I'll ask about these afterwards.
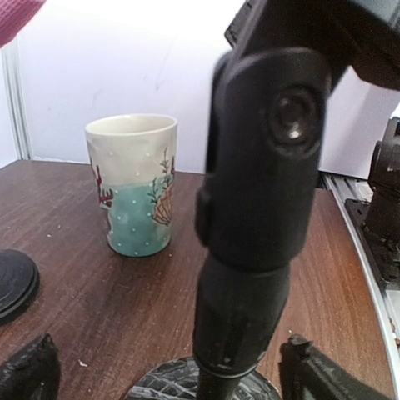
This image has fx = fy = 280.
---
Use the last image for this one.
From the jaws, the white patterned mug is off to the left as seen in the photo.
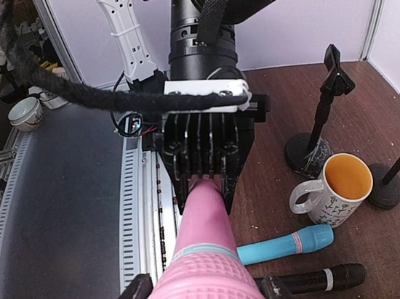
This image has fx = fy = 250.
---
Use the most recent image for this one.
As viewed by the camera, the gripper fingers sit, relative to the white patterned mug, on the left.
